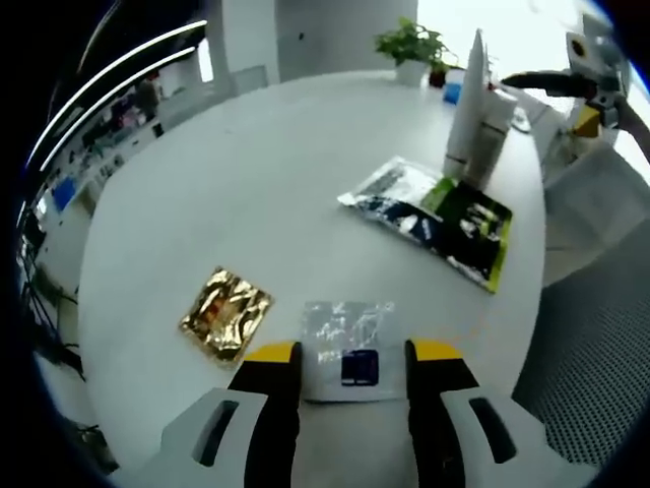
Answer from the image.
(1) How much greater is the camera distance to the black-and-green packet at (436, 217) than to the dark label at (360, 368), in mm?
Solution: The black-and-green packet at (436, 217) sits 74 mm further back.
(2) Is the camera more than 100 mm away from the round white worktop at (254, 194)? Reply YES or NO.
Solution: YES
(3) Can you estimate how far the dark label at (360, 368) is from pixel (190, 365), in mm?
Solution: Straight line: 120 mm.
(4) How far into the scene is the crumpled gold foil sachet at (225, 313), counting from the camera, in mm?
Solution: The camera is 134 mm from the crumpled gold foil sachet at (225, 313).
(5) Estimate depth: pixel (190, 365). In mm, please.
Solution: Around 107 mm.
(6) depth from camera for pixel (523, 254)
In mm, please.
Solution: Somewhere near 159 mm.
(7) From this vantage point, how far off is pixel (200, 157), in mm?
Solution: That's 306 mm.
